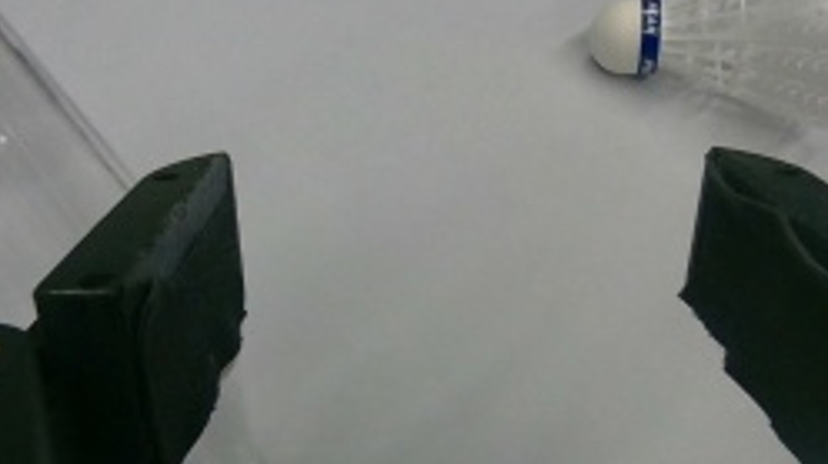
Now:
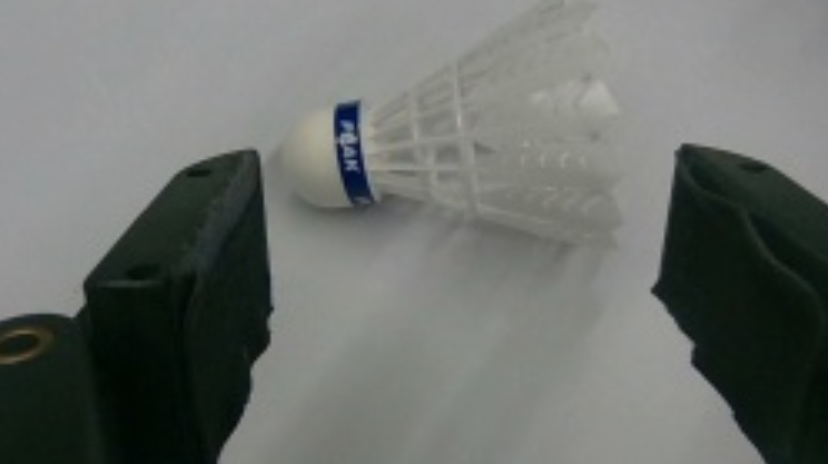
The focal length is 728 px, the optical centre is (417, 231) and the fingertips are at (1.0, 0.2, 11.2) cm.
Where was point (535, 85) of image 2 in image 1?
[803, 9]
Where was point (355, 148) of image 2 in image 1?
[655, 26]
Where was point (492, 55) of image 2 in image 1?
out of view
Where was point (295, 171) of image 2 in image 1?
[602, 38]
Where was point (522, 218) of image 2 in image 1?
[767, 101]
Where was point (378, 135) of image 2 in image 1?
[668, 27]
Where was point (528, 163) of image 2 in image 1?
[783, 64]
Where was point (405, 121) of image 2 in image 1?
[690, 21]
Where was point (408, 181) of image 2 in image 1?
[683, 63]
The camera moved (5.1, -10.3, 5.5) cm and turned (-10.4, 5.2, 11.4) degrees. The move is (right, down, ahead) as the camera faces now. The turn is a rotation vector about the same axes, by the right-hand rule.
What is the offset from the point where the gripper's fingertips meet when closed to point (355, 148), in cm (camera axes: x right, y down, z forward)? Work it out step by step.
Match in image 1: (655, 26)
Lens distortion: small
With the camera's turn undone = (655, 26) rotated by (10.4, -5.2, -11.4) degrees = (539, -159)
Shift in y = -159 − 148 = -307 px
Pixels from centre = -159 − 231 = -390 px
Depth = (focal length × move down − pixels from centre × move ahead) ÷ shift = (728 × (-10.3) − (-390) × 5.5) ÷ (-307) = (-7498.4 − (-2145)) ÷ (-307) = -5353.4 ÷ (-307) = 17.4 cm
Right of the camera = (x − centre x) × depth ÷ focal length = (355 − 417) × 17.4 ÷ 728 = -1.5 cm
Down from the camera = (y − centre y) × depth ÷ focal length = (148 − 231) × 17.4 ÷ 728 = -2.0 cm
From the fingertips = (right, down, depth) − fingertips = (-1.5, -2.0, 17.4) − (1.0, 0.2, 11.2) = (-2.5, -2.2, 6.2) cm
If I closed now, would that point be between the fingertips? no
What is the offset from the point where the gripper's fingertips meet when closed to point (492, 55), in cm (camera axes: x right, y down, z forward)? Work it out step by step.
Match in image 1: out of view, so can't triangulate
Depth ≈ 16.4 cm
Right of the camera = (x − centre x) × depth ÷ focal length = (492 − 417) × 16.4 ÷ 728 = 1.7 cm
Down from the camera = (y − centre y) × depth ÷ focal length = (55 − 231) × 16.4 ÷ 728 = -4.0 cm
From the fingertips = (right, down, depth) − fingertips = (1.7, -4.0, 16.4) − (1.0, 0.2, 11.2) = (0.7, -4.2, 5.2) cm
If I closed now, would that point be between the fingertips? no
